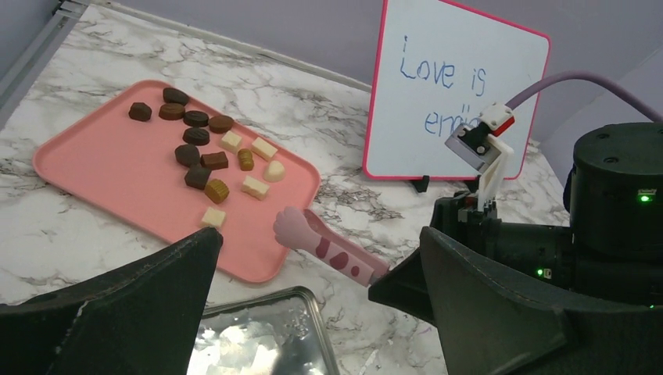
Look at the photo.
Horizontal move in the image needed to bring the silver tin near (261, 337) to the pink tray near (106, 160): left.
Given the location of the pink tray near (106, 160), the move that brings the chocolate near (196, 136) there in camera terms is 9 cm to the left, 4 cm down and 6 cm back.
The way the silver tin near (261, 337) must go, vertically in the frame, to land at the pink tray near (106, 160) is up.
